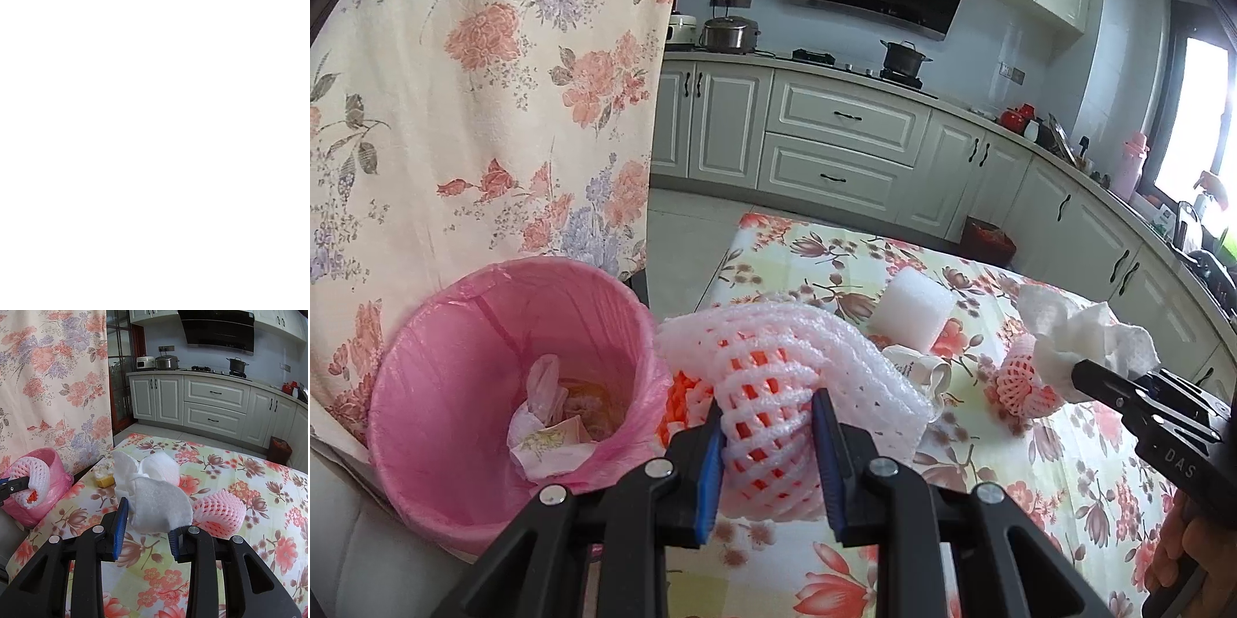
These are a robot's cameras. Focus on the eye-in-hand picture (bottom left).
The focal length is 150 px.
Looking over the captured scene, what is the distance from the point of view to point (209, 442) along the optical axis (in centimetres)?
163.8

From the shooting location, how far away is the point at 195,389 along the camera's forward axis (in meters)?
1.423

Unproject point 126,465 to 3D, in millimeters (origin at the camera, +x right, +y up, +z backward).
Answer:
(-28, -2, -147)

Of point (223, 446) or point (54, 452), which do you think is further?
point (223, 446)

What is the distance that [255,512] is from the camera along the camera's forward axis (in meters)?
0.245

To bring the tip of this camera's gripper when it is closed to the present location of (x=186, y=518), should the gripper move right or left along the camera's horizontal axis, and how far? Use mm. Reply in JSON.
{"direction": "right", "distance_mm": 28}

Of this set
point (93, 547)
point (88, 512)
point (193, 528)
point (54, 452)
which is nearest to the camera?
point (93, 547)

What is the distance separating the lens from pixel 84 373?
0.485 meters

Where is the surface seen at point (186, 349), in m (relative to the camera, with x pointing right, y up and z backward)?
(0.485, 1.597, -1.555)

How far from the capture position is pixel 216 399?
4.474ft

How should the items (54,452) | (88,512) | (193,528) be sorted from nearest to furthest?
(193,528), (88,512), (54,452)

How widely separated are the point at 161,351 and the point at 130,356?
49.2cm

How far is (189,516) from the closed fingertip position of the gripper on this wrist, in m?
0.050

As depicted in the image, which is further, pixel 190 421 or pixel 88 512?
pixel 190 421

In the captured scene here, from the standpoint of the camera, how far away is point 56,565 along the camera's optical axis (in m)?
0.042

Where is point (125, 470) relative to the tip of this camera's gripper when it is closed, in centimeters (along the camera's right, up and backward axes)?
(-2.2, 3.2, -1.6)

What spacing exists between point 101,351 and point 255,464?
30.16 inches

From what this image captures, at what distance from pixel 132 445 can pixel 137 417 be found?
1.701 m

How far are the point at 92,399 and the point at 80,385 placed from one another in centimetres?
9.5

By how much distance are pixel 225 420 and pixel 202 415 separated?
0.891 feet

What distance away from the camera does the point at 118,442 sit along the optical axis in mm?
1753

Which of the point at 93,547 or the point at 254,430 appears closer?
the point at 93,547

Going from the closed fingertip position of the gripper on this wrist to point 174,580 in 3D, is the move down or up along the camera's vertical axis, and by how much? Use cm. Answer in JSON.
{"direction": "down", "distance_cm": 13.7}

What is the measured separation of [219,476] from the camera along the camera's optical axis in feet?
1.110

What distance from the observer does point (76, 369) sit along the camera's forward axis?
0.447 metres

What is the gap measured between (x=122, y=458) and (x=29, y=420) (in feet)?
1.572

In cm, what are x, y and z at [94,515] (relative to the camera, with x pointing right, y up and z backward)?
(-12.2, -10.7, -27.1)
